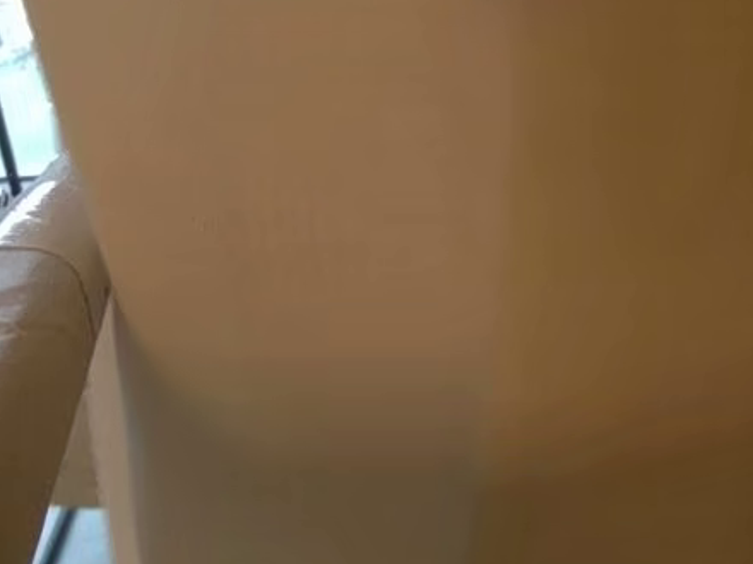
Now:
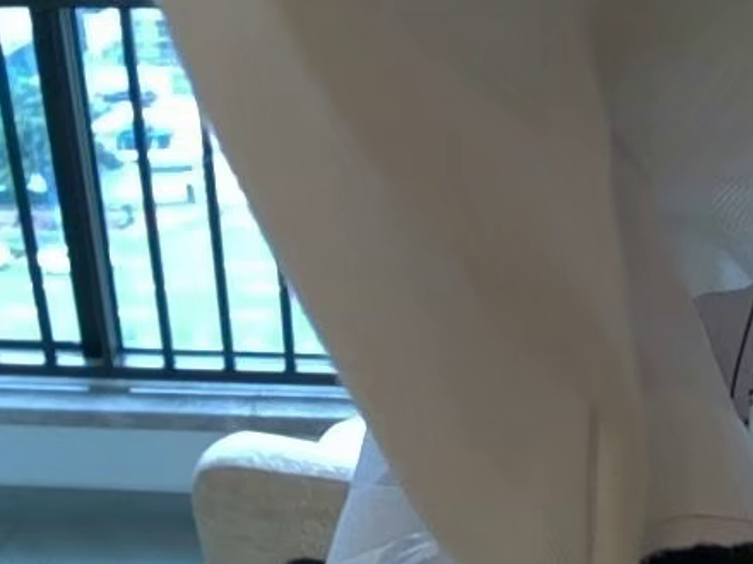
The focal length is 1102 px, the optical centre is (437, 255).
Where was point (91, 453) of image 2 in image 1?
out of view
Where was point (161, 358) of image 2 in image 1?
out of view
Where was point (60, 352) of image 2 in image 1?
out of view
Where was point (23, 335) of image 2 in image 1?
out of view
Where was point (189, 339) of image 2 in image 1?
out of view
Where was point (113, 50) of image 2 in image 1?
out of view
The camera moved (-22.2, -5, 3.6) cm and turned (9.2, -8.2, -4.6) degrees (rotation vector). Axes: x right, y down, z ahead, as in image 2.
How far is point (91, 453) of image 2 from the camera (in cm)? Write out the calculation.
Match in image 1: out of view, so can't triangulate
Estimated depth ≈ 227.8 cm
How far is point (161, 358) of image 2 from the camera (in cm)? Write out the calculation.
Match in image 1: out of view, so can't triangulate
Estimated depth ≈ 229.4 cm
